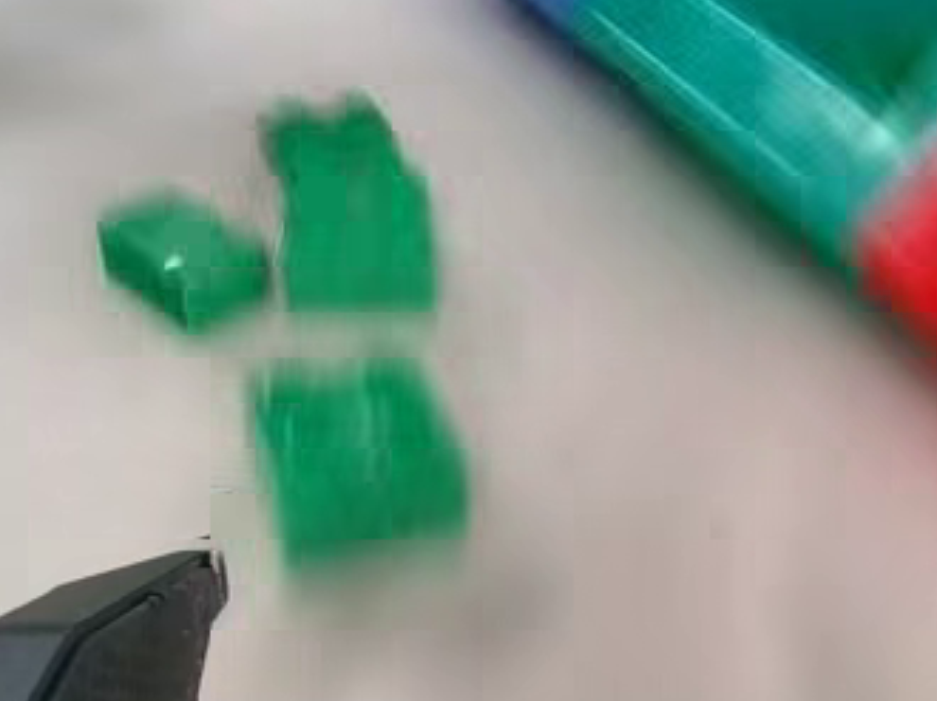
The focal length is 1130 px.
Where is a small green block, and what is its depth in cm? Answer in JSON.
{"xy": [197, 268], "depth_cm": 23.0}
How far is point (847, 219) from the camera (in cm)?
22.8
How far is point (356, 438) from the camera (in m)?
0.193
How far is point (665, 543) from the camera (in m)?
0.208
